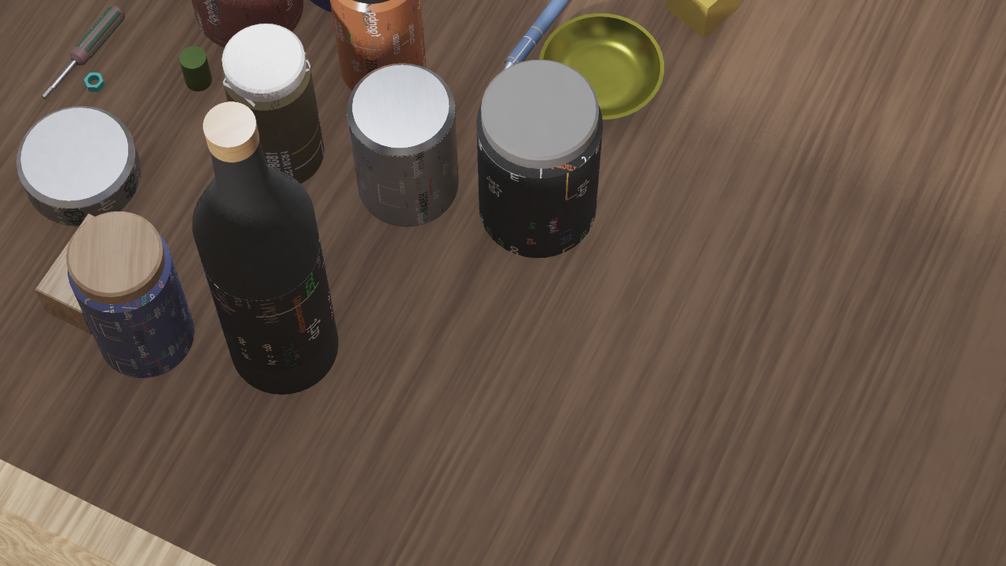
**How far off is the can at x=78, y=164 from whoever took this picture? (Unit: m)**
1.41

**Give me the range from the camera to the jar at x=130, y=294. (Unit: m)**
1.26

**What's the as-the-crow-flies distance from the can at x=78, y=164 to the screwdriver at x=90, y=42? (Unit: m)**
0.12

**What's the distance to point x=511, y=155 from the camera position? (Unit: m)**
1.29

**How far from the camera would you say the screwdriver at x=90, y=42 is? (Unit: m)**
1.48

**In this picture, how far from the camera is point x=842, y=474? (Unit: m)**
1.34

